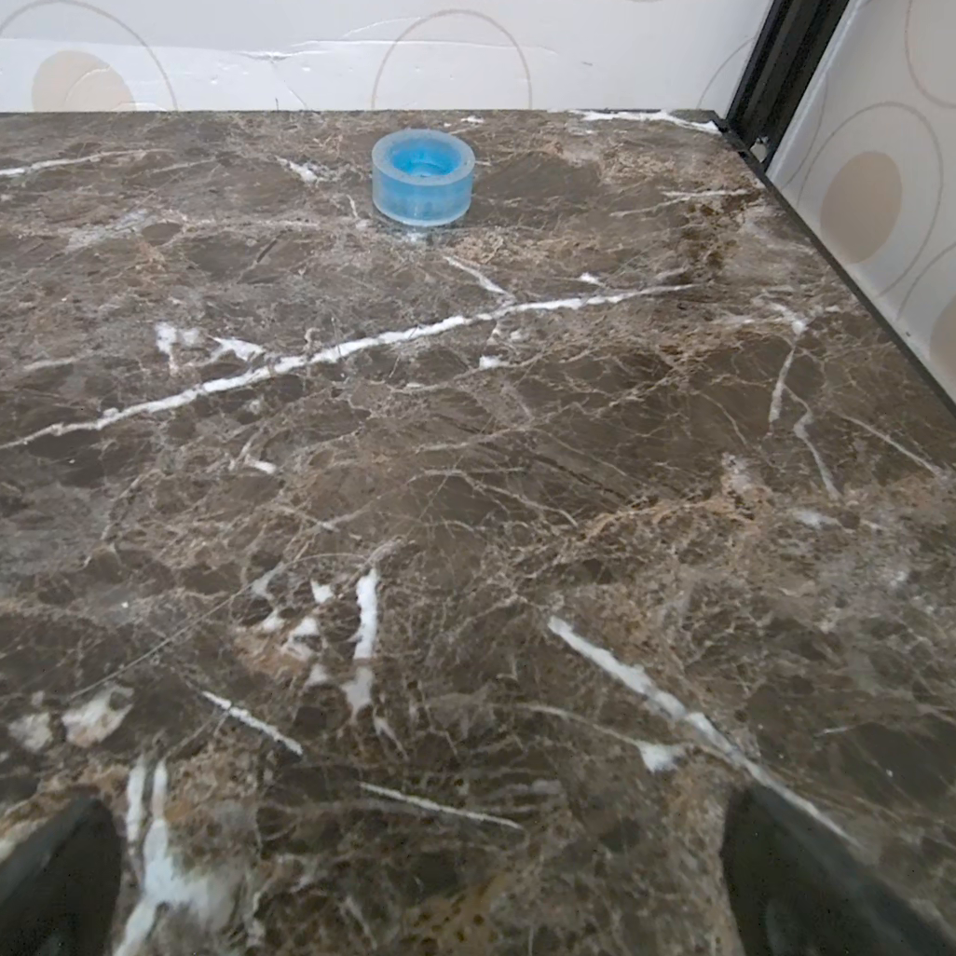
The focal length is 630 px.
The arm's lateral step to align the jaws with the white strip at (240,716) is 4.5 cm to the left.
Along where the gripper points, the separation between its tips and the white strip at (240,716) is 5.6 cm.
